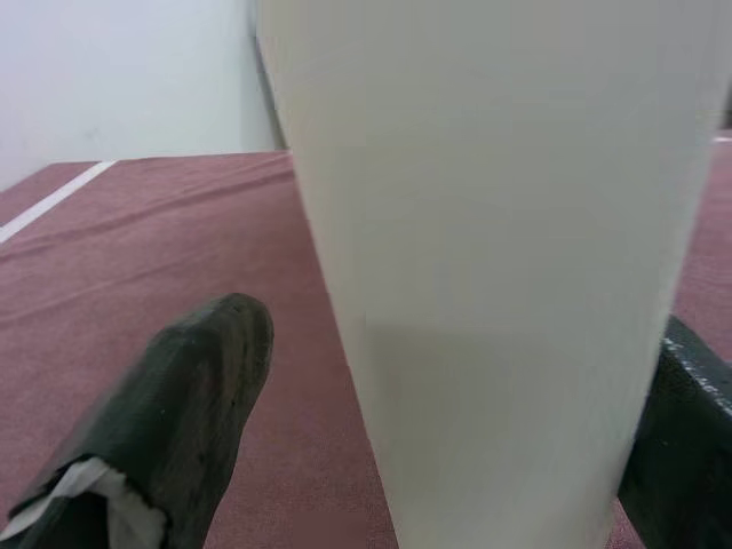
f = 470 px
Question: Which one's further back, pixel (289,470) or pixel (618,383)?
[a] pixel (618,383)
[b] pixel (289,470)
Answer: b

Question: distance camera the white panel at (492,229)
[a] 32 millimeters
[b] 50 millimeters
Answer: b

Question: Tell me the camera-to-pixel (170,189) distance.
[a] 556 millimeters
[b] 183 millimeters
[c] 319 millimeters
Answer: a

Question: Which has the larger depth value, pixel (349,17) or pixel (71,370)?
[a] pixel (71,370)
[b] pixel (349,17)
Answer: a

